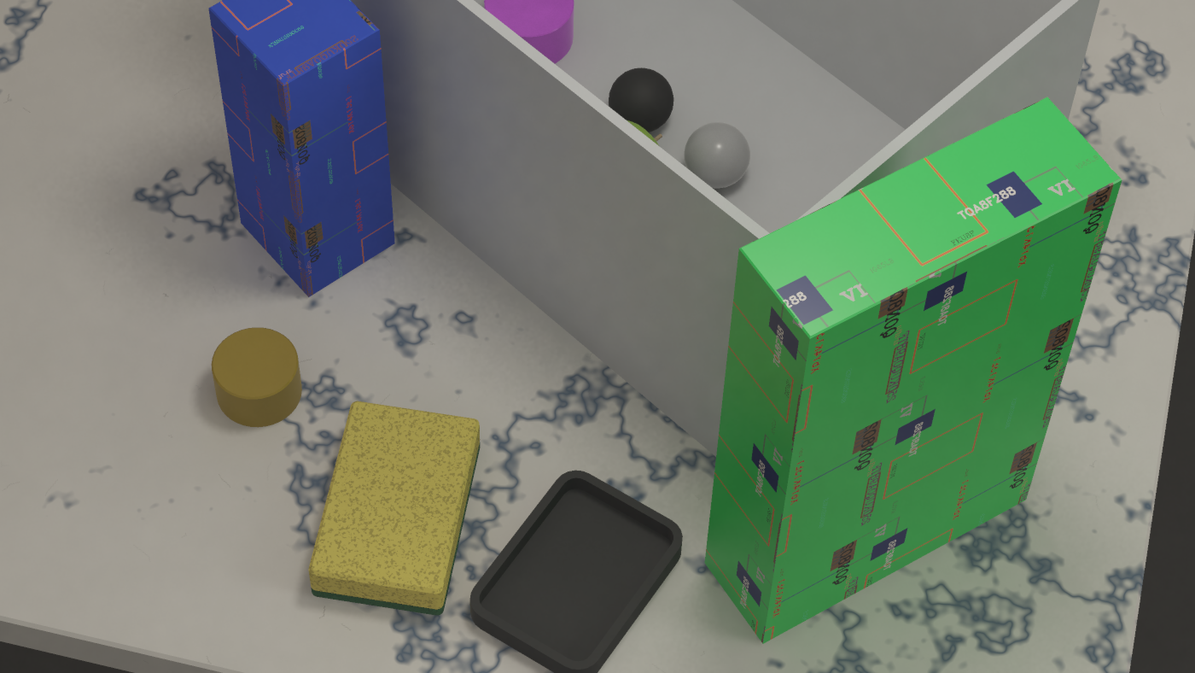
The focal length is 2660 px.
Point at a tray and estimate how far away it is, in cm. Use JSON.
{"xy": [576, 575], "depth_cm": 145.9}
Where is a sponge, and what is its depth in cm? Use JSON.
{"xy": [395, 508], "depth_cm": 145.3}
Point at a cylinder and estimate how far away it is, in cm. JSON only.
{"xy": [257, 377], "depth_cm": 149.4}
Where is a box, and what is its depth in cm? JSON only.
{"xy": [900, 364], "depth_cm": 127.0}
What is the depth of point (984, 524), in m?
1.49
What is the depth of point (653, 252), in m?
1.41
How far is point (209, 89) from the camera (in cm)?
165.0
